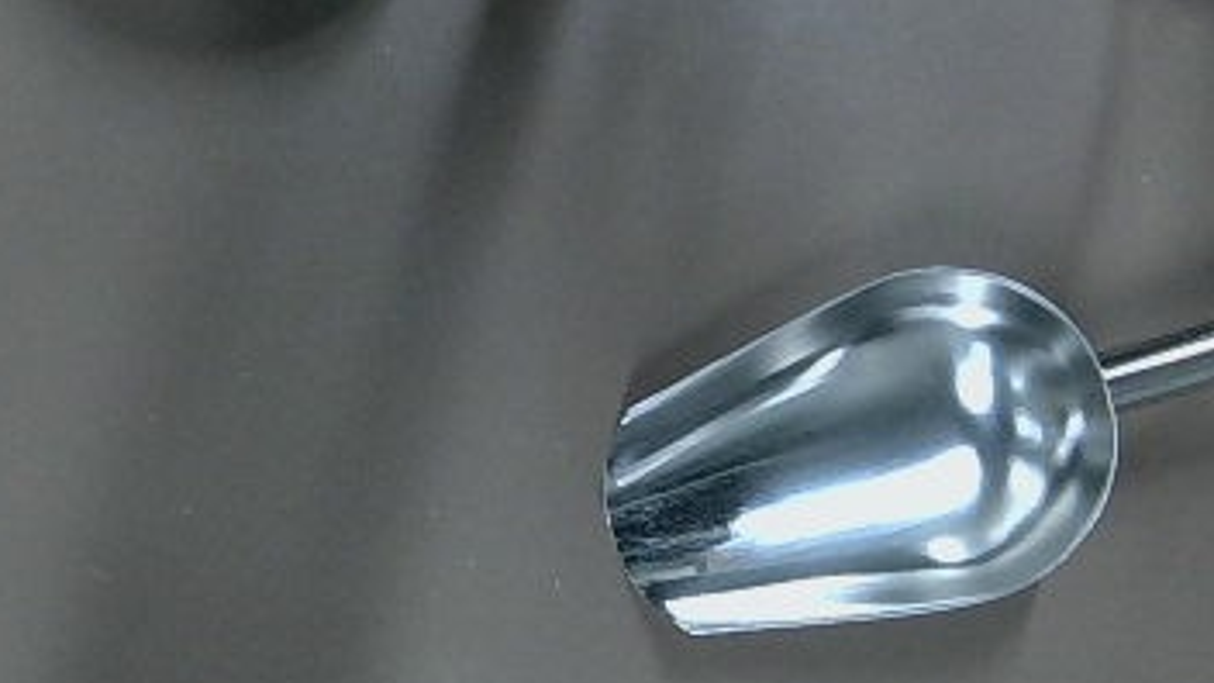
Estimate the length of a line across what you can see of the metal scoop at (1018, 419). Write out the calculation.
Real size: about 8.9 cm
Edge pixels: (1002, 277), (1037, 585)
Size in pixels = sqrt((1037 - 1002)^2 + (585 - 277)^2) = 310 px
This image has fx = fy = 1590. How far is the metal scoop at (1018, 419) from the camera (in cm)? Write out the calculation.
Depth = focal length * real size / size in pixels = 1590 * 8.9 / 310 = 45.6 cm
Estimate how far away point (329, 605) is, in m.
0.485
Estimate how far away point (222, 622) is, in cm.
48.3
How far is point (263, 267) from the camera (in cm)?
49.4
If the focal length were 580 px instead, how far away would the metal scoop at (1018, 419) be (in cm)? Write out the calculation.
Depth = focal length * real size / size in pixels = 580 * 8.9 / 310 = 16.7 cm
